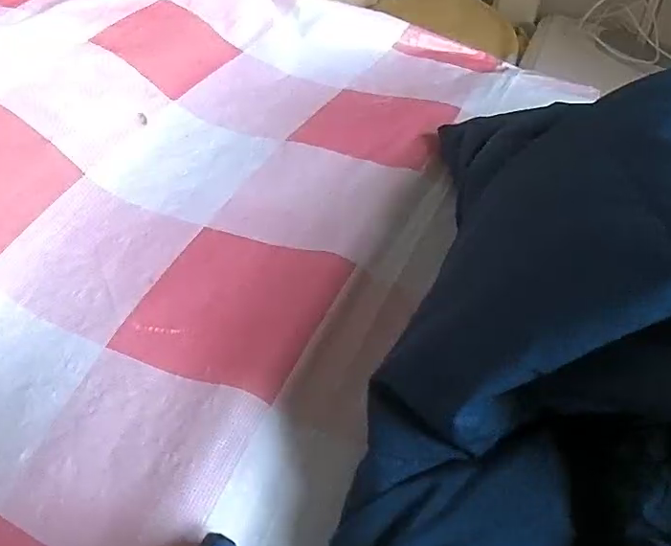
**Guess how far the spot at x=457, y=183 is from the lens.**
20.9 centimeters

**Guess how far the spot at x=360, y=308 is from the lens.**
16.8 centimeters

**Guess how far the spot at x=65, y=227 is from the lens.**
18.8 centimeters

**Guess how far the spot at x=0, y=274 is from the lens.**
16.7 centimeters

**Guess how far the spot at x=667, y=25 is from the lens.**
79.0 centimeters

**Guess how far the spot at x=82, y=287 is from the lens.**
17.2 centimeters

